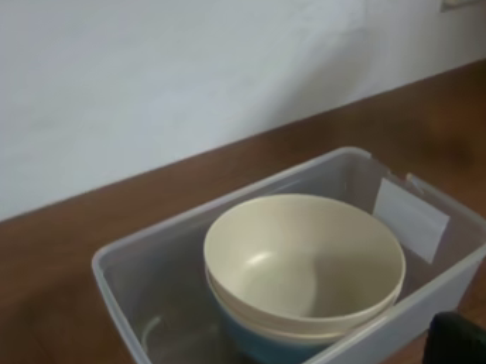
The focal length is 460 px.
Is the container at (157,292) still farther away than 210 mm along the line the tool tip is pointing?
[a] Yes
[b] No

a

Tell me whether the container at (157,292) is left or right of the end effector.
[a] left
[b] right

a

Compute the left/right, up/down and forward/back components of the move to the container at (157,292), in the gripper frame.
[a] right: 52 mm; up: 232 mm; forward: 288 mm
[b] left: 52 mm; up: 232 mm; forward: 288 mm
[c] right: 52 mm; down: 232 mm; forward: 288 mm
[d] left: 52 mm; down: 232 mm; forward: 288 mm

d

